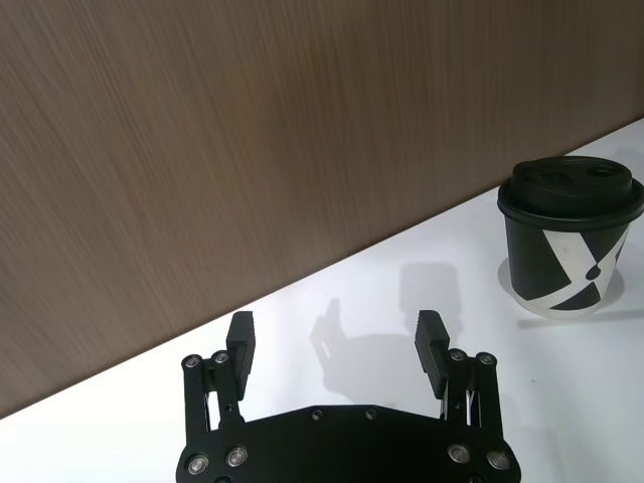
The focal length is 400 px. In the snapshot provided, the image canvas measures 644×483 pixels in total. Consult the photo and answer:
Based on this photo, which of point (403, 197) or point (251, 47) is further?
point (403, 197)

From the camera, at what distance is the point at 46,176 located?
0.937 feet

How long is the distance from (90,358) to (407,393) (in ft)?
0.923

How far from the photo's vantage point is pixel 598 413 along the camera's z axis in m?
0.230

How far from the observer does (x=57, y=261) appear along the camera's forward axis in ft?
1.021

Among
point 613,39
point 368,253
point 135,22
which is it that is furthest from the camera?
point 613,39

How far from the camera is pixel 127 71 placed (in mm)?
283

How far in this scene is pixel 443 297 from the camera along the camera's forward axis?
0.346 metres

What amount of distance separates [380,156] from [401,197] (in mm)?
60

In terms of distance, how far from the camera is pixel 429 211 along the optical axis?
47.5 centimetres

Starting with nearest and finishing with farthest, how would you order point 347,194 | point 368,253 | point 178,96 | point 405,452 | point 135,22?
point 405,452 → point 135,22 → point 178,96 → point 347,194 → point 368,253

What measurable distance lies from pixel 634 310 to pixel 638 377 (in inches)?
2.58

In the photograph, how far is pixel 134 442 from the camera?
0.280 meters

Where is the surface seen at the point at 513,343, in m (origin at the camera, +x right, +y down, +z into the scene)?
(0.140, 0.073, 0.286)

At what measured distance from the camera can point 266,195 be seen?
0.369 m

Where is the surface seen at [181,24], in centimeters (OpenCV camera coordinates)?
(-10.2, -16.0, 28.7)

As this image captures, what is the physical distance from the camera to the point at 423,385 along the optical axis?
0.891ft

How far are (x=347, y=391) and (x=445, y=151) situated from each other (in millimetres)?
296

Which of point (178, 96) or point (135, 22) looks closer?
point (135, 22)

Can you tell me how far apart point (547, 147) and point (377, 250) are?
0.965 ft

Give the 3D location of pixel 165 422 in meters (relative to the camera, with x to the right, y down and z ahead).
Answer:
(-0.115, 0.131, 0.289)

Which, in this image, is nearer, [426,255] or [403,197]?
[426,255]

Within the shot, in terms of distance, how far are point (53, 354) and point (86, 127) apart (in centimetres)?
19.9
